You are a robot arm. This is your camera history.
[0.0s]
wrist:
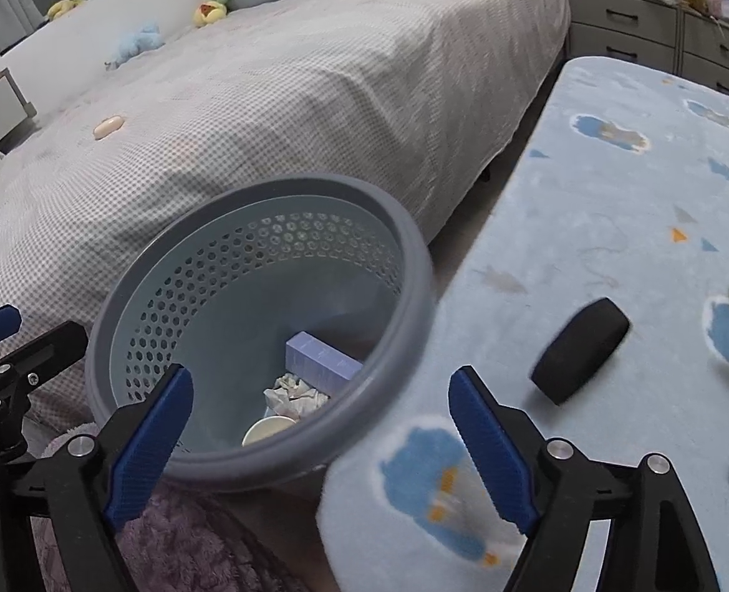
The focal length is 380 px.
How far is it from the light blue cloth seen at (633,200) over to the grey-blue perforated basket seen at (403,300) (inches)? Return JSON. {"result_in": 8.4}
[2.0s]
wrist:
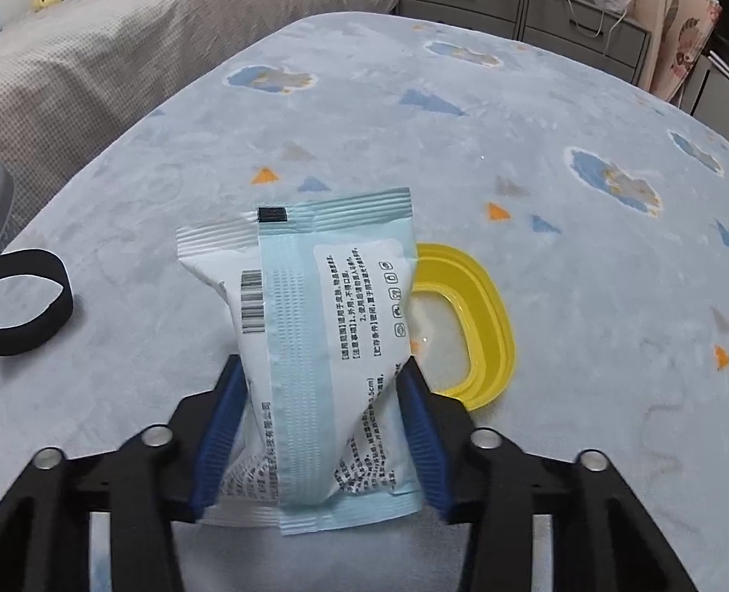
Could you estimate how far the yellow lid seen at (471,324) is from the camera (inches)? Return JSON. {"result_in": 6.1}
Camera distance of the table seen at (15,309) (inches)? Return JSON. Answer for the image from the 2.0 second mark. {"result_in": 5.7}
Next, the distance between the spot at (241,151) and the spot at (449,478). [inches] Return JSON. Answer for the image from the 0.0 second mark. {"result_in": 13.6}
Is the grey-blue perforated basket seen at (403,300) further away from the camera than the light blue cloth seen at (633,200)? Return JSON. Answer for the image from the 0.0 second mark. {"result": false}
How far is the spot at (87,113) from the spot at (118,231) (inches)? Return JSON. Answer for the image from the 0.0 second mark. {"result_in": 24.7}
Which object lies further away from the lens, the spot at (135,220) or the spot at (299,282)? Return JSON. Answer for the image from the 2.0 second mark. {"result": "spot at (135,220)"}
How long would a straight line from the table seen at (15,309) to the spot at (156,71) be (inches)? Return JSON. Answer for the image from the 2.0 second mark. {"result_in": 18.8}
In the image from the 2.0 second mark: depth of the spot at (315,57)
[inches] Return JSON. {"result_in": 12.5}
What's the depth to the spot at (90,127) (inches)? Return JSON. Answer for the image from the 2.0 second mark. {"result_in": 15.2}
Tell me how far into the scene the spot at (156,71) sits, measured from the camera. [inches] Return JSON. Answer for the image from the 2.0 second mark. {"result_in": 17.5}
